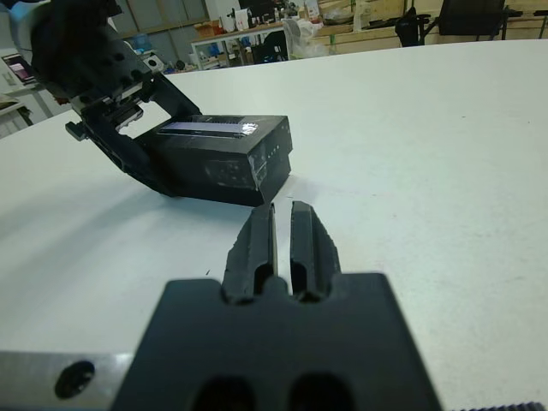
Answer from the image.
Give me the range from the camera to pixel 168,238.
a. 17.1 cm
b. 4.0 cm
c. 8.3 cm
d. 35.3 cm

a. 17.1 cm

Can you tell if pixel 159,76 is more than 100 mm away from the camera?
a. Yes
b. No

a. Yes

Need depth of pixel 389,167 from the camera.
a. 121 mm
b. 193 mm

b. 193 mm

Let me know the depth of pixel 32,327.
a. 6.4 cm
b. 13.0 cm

b. 13.0 cm

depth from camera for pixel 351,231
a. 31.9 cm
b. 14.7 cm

b. 14.7 cm

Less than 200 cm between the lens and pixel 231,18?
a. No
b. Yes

a. No

